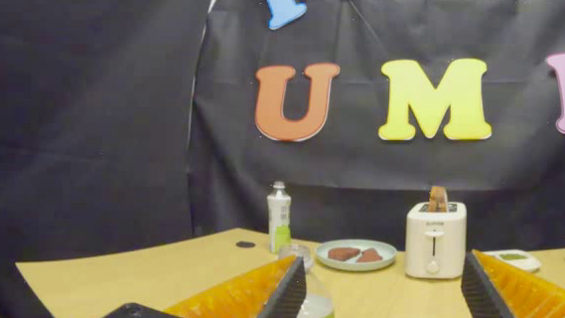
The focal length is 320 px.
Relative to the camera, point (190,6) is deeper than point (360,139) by 15.8 centimetres.
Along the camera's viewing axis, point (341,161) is 97.2 centimetres out.
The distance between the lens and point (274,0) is 116.7 centimetres.
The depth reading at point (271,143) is 108.4 centimetres.
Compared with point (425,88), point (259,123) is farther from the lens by 22.9 centimetres.
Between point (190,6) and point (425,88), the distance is 97.4 centimetres.
